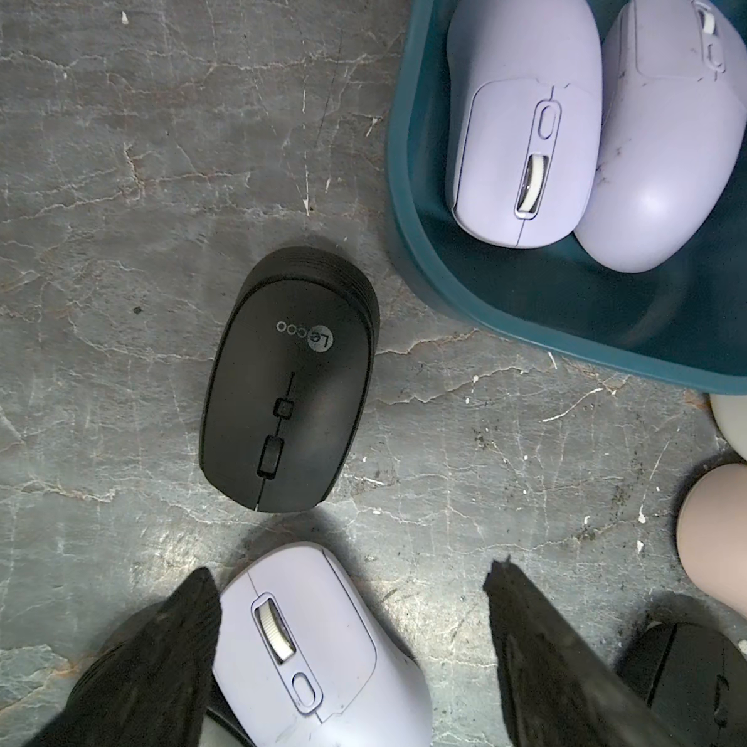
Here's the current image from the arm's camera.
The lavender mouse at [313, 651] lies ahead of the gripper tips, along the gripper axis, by 28 millimeters.
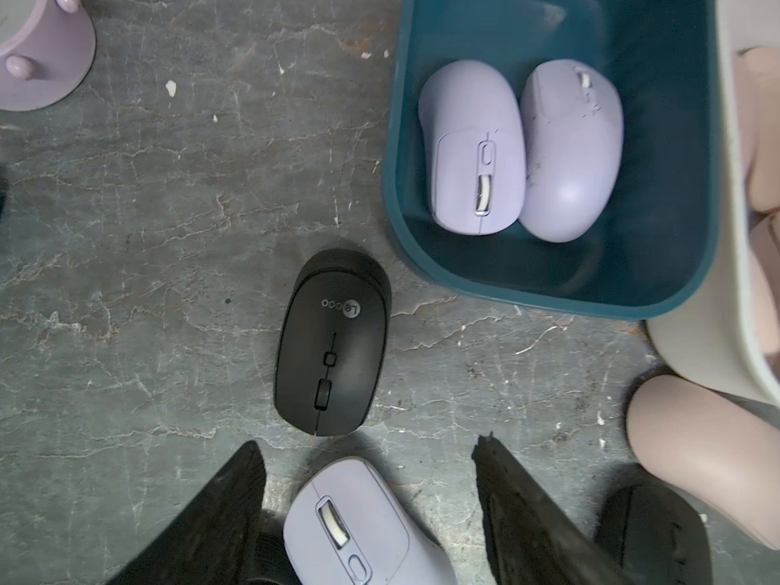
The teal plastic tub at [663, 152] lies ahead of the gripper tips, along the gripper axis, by 133 millimeters.
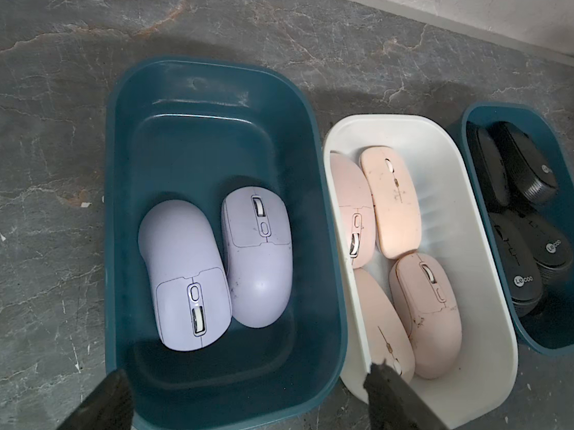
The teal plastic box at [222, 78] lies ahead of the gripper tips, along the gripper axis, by 242 millimeters.
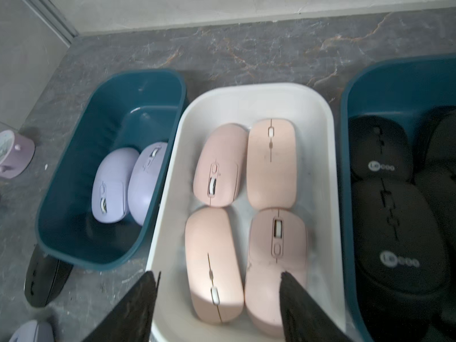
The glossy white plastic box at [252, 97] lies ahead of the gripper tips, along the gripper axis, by 165 millimeters.
